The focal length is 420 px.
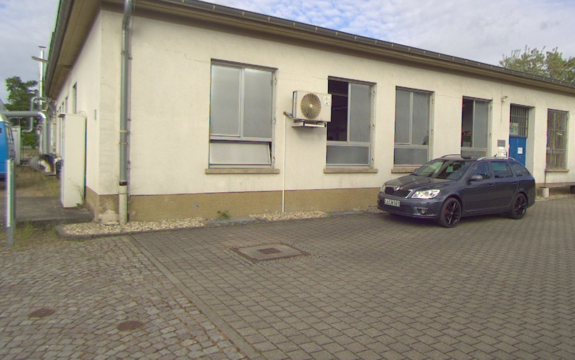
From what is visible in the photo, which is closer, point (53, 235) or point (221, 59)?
point (53, 235)

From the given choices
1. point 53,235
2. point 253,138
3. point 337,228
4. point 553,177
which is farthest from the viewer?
point 553,177

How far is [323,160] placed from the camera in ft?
35.2

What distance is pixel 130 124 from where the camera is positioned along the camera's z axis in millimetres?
8189

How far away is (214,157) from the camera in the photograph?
30.5ft

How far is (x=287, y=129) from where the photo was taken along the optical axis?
994cm

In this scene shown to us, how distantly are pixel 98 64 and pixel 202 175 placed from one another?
2836 mm

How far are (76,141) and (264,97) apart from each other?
4.37 metres

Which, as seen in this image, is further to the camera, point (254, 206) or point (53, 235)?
point (254, 206)

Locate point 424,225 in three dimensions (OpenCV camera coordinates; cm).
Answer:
(281, 90, 858)

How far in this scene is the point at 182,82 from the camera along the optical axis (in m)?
8.62

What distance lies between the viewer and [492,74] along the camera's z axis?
1388 centimetres

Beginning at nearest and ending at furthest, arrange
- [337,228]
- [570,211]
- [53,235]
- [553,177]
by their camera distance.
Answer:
[53,235]
[337,228]
[570,211]
[553,177]

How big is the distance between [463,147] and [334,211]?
20.5 feet

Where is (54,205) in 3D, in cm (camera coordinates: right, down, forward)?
(-516, 53, 966)

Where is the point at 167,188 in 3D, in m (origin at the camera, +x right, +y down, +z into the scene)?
(-2.41, 0.15, 8.66)

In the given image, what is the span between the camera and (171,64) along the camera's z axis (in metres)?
8.49

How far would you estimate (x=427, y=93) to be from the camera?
12.5 meters

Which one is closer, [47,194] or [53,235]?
[53,235]

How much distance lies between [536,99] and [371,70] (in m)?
8.25

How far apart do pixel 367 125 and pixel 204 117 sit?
465cm

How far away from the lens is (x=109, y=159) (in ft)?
26.4

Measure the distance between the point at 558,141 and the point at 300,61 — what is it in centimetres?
1267
